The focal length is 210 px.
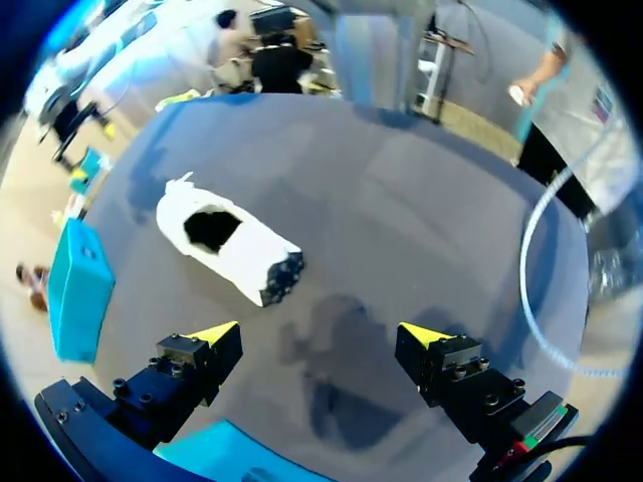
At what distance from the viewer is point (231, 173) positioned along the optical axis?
366mm

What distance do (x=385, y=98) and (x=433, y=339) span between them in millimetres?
825

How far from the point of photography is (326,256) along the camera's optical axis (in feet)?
0.92

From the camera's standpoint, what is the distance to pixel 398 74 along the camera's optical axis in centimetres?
52.4

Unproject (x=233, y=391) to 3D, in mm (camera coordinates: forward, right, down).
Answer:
(224, -118, 199)

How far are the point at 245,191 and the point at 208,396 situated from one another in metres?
0.33

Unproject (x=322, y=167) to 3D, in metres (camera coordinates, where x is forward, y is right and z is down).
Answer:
(0.336, 0.004, -0.131)

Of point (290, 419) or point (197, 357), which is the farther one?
point (290, 419)

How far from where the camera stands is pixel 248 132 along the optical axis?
41.0 cm

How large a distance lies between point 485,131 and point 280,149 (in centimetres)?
204.9

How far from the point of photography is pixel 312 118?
1.287 feet

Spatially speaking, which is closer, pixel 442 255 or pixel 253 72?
pixel 442 255

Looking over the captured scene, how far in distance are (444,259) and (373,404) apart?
0.21 meters

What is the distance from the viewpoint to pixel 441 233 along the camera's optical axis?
0.27 meters

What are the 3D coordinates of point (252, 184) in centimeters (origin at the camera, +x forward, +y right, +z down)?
(34.5, -11.6, -10.7)

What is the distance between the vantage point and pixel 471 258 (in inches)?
9.67

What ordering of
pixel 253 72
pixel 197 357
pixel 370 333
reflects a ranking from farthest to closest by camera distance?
pixel 253 72 > pixel 370 333 > pixel 197 357

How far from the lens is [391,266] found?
0.857 ft

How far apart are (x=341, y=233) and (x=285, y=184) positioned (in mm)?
127

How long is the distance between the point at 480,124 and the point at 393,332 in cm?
220.9

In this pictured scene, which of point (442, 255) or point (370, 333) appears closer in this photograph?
point (370, 333)

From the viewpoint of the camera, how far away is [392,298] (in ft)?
0.81

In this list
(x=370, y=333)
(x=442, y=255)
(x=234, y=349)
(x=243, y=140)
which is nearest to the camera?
(x=234, y=349)
